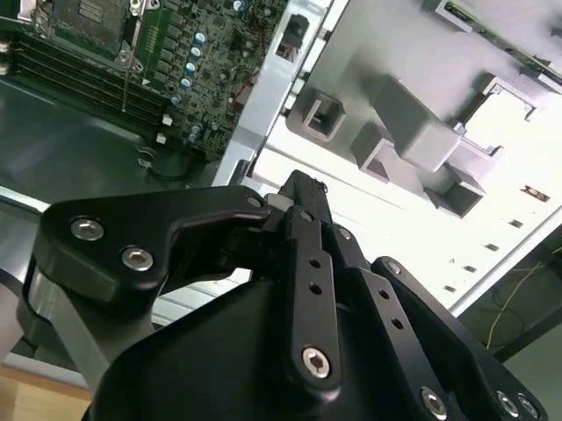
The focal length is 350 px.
distance from camera to the spot at x=219, y=270? I need it in centimeters. Reply in plain English.
It's about 10.8 centimetres away.
Could you check if the spot at x=511, y=48 is closer to the camera than 40 centimetres? Reply YES or NO.
YES
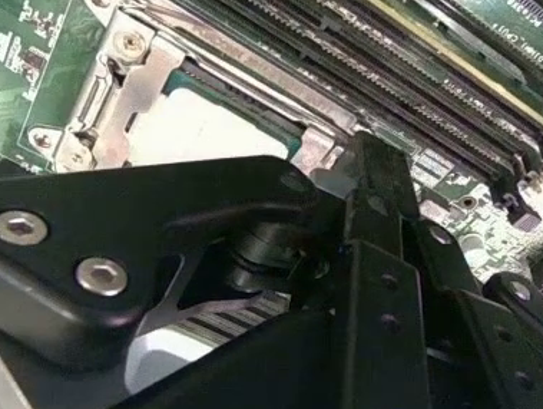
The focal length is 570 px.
distance from camera to the spot at x=444, y=145? I need it in centimeters. Reply in plain English.
It's about 16.9 centimetres away.
Could you check if the spot at x=363, y=221 is closer to the camera than 20 centimetres? Reply YES or NO.
YES
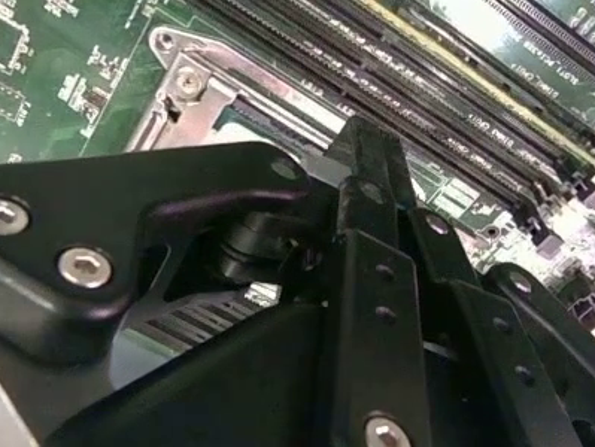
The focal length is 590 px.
distance from camera to the spot at x=230, y=85? I need it in centimeters. Reply in plain English.
It's about 18.3 centimetres away.
Could you check if the spot at x=367, y=376 is closer to the camera than 14 centimetres? Reply YES or NO.
YES
